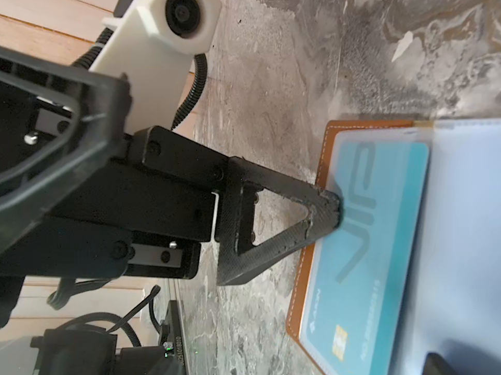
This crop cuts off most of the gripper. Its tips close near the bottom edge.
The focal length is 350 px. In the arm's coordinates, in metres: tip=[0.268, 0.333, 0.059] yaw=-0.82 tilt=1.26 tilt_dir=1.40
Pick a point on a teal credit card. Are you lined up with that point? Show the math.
Teal credit card: at (369, 258)
Spot straight below the gripper: (399, 365)
Gap right in the image ≈ -0.008 m
Gap up in the image ≈ 0.033 m
Image right, in the arm's axes = (cos(yaw), sin(yaw)) = (cos(-0.82), sin(-0.82)) = (0.682, -0.731)
Image up, in the arm's axes = (-sin(yaw), cos(yaw)) = (0.731, 0.682)
Move = gap right · image right + gap up · image up = -0.008 · (0.682, -0.731) + 0.033 · (0.731, 0.682) = (0.019, 0.028) m
Target = tip + move = (0.268, 0.333) + (0.019, 0.028) = (0.287, 0.361) m
Length of the move = √(0.019² + 0.028²) = 0.034 m
Lined up (within 0.02 m)? 0.034 ≥ 0.02, so no
